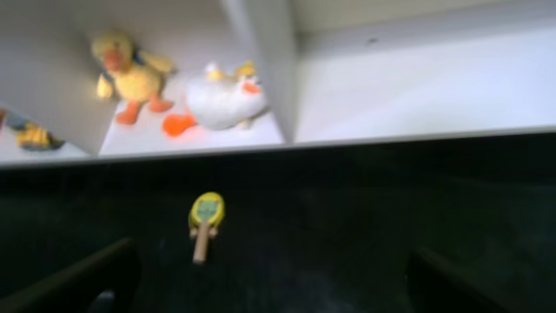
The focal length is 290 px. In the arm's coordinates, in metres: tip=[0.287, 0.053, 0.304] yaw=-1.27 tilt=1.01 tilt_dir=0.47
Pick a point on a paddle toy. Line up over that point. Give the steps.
Paddle toy: at (207, 211)
Spot straight below the gripper: (338, 295)
Offset right in the image ≈ -0.192 m
Offset up in the image ≈ 0.116 m
Image right, in the arm's axes = (cos(yaw), sin(yaw)) = (cos(-1.27), sin(-1.27)) = (0.296, -0.955)
Image up, in the arm's axes = (-sin(yaw), cos(yaw)) = (0.955, 0.296)
Move = offset right * image right + offset up * image up = -0.192 * (0.296, -0.955) + 0.116 * (0.955, 0.296) = (0.054, 0.218) m
Goal = tip + move = (0.287, 0.053) + (0.054, 0.218) = (0.341, 0.271) m
Distance to move = sqrt(0.054^2 + 0.218^2) = 0.225 m
Lined up before moving (within 0.02 m)? 0.225 >= 0.02, so no
